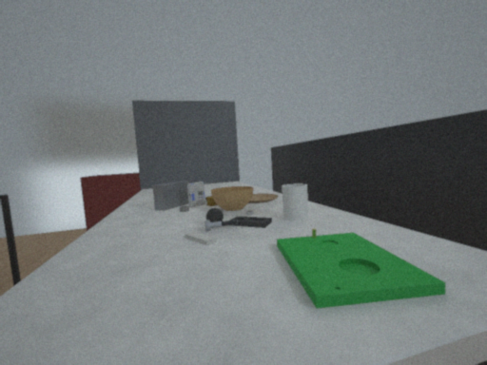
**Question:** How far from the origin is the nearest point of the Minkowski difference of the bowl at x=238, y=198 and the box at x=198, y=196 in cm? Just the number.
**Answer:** 8.1

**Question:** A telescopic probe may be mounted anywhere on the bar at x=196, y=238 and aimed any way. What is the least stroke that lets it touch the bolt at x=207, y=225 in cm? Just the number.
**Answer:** 2.6

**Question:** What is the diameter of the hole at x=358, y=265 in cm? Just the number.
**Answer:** 4.4

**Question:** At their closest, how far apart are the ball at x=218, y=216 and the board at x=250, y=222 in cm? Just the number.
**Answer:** 1.3

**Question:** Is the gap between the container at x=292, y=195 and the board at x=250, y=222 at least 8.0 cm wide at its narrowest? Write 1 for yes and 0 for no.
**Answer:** 0

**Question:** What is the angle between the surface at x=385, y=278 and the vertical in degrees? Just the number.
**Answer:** 90

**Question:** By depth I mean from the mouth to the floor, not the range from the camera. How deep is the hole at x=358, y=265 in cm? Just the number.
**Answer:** 0.7

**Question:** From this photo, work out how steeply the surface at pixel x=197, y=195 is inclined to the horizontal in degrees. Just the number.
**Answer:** 90

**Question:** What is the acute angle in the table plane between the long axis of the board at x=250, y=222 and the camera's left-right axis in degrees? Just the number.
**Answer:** 25

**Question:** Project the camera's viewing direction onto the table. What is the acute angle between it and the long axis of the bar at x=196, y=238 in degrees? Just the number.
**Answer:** 45

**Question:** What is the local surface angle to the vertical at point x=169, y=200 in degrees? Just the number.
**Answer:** 0

